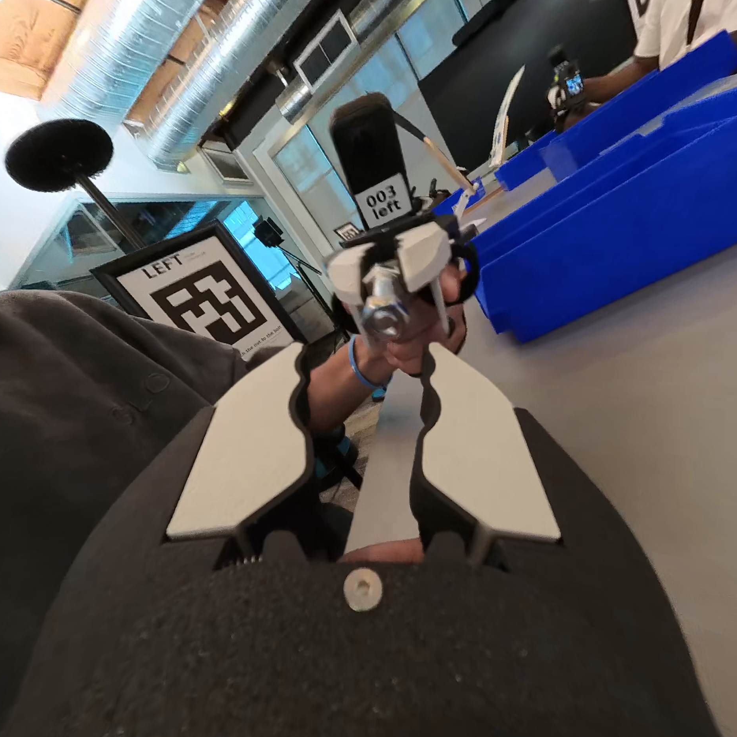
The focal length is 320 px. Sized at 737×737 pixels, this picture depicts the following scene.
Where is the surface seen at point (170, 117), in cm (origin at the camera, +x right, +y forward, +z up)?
(-178.5, 286.9, 226.2)

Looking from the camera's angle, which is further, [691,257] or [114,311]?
[114,311]

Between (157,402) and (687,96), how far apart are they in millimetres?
1037

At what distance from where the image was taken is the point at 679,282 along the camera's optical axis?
29.2 centimetres

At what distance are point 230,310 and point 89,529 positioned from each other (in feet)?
1.549

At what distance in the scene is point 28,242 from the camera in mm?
2509

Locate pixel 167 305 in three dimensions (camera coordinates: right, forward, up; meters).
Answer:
(-0.363, 0.573, 0.113)

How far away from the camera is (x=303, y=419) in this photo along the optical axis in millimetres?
107

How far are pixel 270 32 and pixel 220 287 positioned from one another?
10.868 ft

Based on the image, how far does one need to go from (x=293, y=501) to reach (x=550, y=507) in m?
0.054

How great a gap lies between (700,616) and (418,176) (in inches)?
200.38

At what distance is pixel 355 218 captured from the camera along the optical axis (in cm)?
492.5

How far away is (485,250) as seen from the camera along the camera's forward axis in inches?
19.26

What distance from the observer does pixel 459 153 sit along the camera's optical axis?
3.330 meters

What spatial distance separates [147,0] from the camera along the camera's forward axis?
194.9cm

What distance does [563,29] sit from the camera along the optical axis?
278.3cm

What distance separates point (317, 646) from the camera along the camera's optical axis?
0.043m

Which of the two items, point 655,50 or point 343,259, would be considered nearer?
point 343,259

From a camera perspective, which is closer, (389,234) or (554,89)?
(389,234)

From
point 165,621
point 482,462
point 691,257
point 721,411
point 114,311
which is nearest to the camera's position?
point 165,621

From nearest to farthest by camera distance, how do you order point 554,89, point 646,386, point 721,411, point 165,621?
point 165,621
point 721,411
point 646,386
point 554,89

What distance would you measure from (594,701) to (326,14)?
206.31 inches

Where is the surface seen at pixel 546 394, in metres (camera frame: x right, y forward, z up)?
(0.154, 0.275, -0.023)
